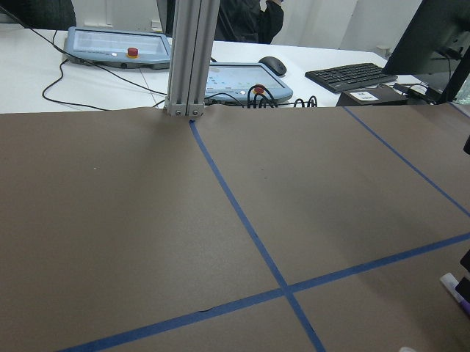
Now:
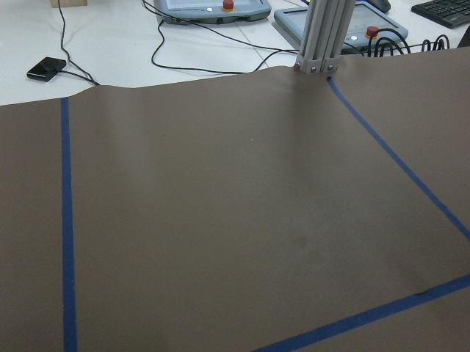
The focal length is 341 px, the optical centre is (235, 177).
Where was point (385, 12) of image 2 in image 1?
[280, 75]
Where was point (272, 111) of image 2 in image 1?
[126, 145]
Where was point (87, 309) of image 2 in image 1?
out of view
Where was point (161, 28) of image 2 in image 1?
[64, 66]
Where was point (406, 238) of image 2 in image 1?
[210, 262]
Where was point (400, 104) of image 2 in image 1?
[249, 148]
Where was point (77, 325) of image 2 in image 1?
out of view
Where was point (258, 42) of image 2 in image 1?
[157, 88]
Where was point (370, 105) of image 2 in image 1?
[221, 147]
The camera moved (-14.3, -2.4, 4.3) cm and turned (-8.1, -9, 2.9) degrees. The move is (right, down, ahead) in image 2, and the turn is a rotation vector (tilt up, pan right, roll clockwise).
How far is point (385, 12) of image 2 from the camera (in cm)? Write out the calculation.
Same point in image 1: (280, 75)
Lens distortion: small
Corrected for the turn = (280, 75) rotated by (8.1, 9, -2.9) degrees = (333, 11)
Shift in x = 333 - 385 = -52 px
Pixels from centre = 333 - 235 = 98 px
Depth = (focal length * move right - pixels from centre * move ahead) / shift = (341 * (-14.3) - 98 * 4.3) / (-52) = (-4876.3 - 421.4) / (-52) = -5297.7 / (-52) = 101.9 cm
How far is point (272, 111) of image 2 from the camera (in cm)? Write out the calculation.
Same point in image 1: (126, 145)
Lens distortion: small
Corrected for the turn = (126, 145) rotated by (8.1, 9, -2.9) degrees = (178, 102)
Shift in x = 178 - 272 = -94 px
Pixels from centre = 178 - 235 = -57 px
Depth = (focal length * move right - pixels from centre * move ahead) / shift = (341 * (-14.3) - (-57) * 4.3) / (-94) = (-4876.3 - (-245.1)) / (-94) = -4631.2 / (-94) = 49.3 cm
